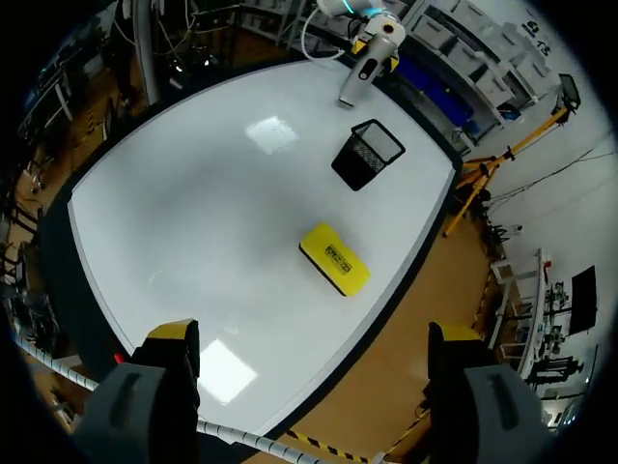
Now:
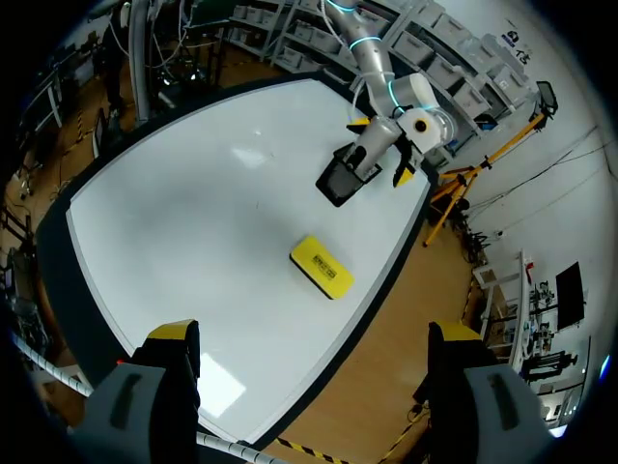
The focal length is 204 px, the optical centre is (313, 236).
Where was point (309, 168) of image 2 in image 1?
[325, 147]
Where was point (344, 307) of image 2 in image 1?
[358, 305]
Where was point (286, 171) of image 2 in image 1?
[299, 152]
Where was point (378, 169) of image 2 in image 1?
[401, 149]
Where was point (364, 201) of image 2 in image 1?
[384, 185]
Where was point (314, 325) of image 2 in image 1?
[324, 323]
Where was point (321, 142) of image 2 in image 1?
[338, 119]
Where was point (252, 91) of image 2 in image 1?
[263, 70]
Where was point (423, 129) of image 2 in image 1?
moved
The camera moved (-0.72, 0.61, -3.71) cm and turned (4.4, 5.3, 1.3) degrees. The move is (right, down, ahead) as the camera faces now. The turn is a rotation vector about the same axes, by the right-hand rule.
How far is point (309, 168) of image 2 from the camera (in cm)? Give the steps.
Match in image 1: (325, 147)
Lens distortion: small
Corrected for the turn = (325, 147) rotated by (-4.4, -5.3, -1.3) degrees = (304, 165)
Shift in x = 304 - 309 = -5 px, too small to triangulate
Depth by eye ~ 42.5 cm
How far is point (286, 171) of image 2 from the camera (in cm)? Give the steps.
Match in image 1: (299, 152)
Lens distortion: small
Corrected for the turn = (299, 152) rotated by (-4.4, -5.3, -1.3) degrees = (279, 170)
Shift in x = 279 - 286 = -7 px, too small to triangulate
Depth by eye ~ 40.0 cm
